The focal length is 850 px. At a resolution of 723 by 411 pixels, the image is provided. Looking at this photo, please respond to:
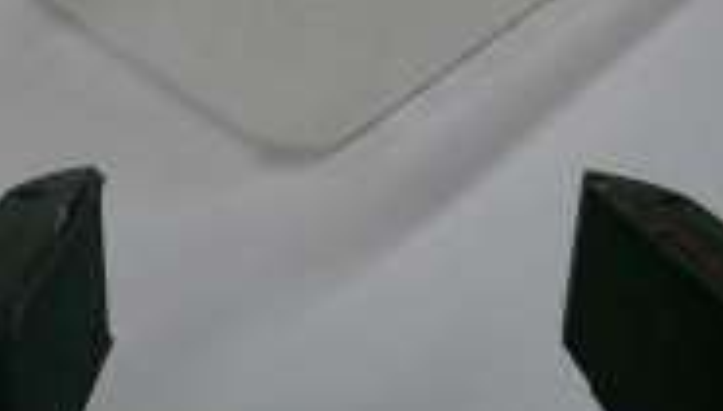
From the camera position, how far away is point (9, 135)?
0.217 metres

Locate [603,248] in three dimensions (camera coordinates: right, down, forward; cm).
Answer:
(2.6, 0.5, 9.8)

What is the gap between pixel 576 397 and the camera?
0.603ft

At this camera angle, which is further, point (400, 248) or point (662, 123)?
point (662, 123)

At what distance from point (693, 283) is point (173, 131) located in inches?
6.61

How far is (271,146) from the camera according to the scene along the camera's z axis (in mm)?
226

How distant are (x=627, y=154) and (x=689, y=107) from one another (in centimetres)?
3.4

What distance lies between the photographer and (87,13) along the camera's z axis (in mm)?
240

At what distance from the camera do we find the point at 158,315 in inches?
7.22

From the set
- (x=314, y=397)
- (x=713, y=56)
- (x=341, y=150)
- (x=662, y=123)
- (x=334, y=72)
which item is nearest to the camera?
(x=314, y=397)

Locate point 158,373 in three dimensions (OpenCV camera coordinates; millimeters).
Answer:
(-42, 35, 173)

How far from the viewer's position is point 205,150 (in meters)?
0.222

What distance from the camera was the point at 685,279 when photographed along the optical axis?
83 mm

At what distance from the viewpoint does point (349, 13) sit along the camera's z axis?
0.627ft

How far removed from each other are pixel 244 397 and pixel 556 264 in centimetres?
8.3

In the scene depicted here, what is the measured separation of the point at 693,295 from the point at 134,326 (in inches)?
5.02

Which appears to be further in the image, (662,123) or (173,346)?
(662,123)

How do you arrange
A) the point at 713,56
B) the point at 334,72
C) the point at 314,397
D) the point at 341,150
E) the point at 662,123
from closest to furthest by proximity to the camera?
the point at 314,397 < the point at 334,72 < the point at 341,150 < the point at 662,123 < the point at 713,56

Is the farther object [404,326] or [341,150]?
[341,150]

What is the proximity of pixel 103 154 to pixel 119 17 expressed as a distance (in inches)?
1.60

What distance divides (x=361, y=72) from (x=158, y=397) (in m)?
0.092

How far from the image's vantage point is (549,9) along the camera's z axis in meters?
0.290

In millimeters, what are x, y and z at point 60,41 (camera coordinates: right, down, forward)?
(-92, -50, 248)
